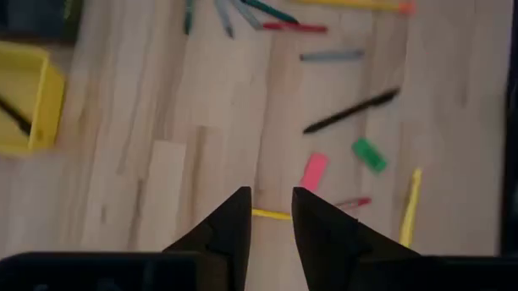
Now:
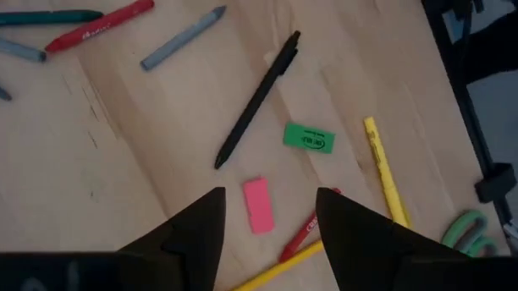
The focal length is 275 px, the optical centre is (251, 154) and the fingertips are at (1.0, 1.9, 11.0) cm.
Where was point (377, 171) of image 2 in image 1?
[405, 207]
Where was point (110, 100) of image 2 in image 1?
[273, 64]
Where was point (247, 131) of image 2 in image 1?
[332, 125]
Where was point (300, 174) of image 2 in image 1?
[351, 173]
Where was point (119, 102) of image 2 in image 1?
[277, 67]
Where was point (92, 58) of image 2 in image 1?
[279, 40]
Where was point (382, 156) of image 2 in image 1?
[414, 200]
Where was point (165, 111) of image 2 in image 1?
[296, 86]
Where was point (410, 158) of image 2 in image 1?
[434, 218]
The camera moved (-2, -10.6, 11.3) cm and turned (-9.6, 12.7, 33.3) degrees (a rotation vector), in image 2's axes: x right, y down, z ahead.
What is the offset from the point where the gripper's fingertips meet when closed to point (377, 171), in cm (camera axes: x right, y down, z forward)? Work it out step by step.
Match in image 1: (405, 207)
Lens distortion: small
Corrected for the turn = (405, 207) rotated by (9.6, -12.7, -33.3) degrees = (327, 91)
Shift in y = 91 − 171 = -80 px
Pixels from centre = 91 − 154 = -63 px
Depth = (focal length × move down − pixels from centre × move ahead) ÷ shift = (275 × (-10.6) − (-63) × 11.3) ÷ (-80) = (-2915 − (-711.9)) ÷ (-80) = -2203.1 ÷ (-80) = 27.5 cm
Right of the camera ≈ 12.8 cm
Down from the camera ≈ 1.7 cm
Offset = (right, down, depth) − fingertips = (12.8, 1.7, 27.5) − (1.0, 1.9, 11.0) = (11.8, -0.2, 16.5) cm
Would the fingertips close on that exact spot? no
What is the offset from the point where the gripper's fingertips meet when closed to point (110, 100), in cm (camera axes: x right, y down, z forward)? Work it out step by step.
Match in image 1: (273, 64)
Lens distortion: small
Corrected for the turn = (273, 64) rotated by (9.6, -12.7, -33.3) degrees = (141, 30)
Shift in y = 30 − 100 = -70 px
Pixels from centre = 30 − 154 = -124 px
Depth = (focal length × move down − pixels from centre × move ahead) ÷ shift = (275 × (-10.6) − (-124) × 11.3) ÷ (-70) = (-2915 − (-1401.2)) ÷ (-70) = -1513.8 ÷ (-70) = 21.6 cm
Right of the camera ≈ -11.1 cm
Down from the camera ≈ -4.4 cm
Offset = (right, down, depth) − fingertips = (-11.1, -4.4, 21.6) − (1.0, 1.9, 11.0) = (-12.1, -6.3, 10.6) cm
Would the fingertips close on that exact spot? no
